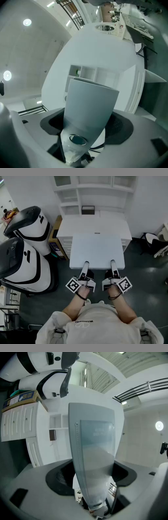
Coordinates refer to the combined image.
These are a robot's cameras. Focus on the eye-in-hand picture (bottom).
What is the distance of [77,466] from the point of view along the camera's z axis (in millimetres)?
69

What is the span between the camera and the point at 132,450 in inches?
102.55

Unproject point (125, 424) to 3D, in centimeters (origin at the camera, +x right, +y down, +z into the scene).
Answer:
(317.3, -91.6, 296.5)

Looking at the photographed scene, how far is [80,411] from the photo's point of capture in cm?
6.6

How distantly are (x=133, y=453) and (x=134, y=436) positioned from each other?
127.4 centimetres

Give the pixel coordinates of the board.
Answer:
(93,456)

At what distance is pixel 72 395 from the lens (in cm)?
106.3

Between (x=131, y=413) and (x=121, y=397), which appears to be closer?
(x=121, y=397)

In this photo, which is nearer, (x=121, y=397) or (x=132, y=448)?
(x=121, y=397)

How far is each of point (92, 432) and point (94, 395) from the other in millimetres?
1796

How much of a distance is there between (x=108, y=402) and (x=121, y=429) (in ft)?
4.383

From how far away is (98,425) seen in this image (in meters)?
0.070

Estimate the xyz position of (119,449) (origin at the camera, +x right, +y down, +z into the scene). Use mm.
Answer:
(3144, 1236, 3703)

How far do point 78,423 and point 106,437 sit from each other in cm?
4.7

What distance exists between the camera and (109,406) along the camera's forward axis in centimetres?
149.3

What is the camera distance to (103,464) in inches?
2.90

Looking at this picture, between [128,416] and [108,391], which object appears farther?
[128,416]

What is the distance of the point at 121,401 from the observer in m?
1.720
